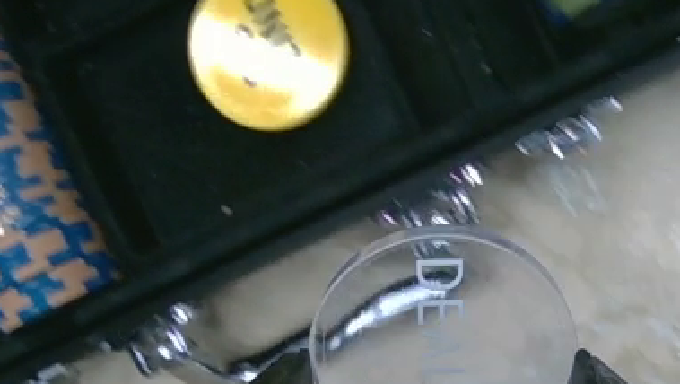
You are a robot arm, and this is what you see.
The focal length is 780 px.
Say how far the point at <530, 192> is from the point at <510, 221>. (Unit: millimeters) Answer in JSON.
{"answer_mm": 11}
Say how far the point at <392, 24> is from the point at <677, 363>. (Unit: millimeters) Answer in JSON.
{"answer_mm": 137}
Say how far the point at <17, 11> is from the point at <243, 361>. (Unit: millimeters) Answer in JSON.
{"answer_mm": 131}
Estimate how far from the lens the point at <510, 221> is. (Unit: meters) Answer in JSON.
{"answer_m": 0.243}
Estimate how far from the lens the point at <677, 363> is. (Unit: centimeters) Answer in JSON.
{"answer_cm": 23.0}
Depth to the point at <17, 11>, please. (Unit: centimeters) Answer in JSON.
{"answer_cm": 26.5}
